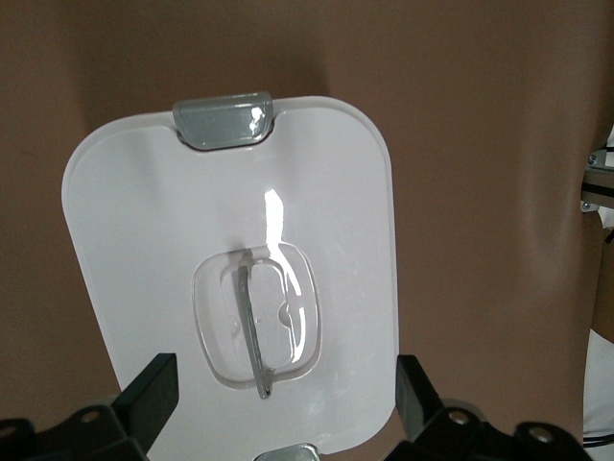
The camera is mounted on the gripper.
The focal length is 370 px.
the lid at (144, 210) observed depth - 26.4 centimetres.
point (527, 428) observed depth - 9.9 centimetres.
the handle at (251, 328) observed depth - 28.8 centimetres.
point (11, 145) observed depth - 37.7 centimetres.
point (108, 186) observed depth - 25.6 centimetres.
